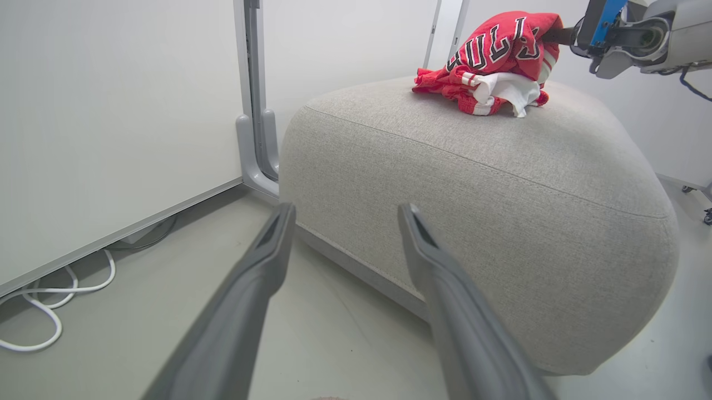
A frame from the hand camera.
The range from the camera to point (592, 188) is 275 mm.
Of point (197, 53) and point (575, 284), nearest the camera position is point (575, 284).
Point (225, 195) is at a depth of 785 mm.
